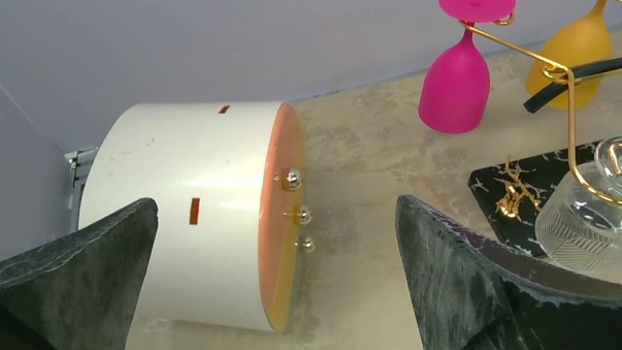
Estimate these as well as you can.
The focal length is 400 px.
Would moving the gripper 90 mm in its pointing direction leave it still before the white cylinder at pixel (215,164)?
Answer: Yes
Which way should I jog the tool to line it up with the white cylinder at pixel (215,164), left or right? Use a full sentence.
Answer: Horizontally, the white cylinder at pixel (215,164) is offset from the gripper to the left.
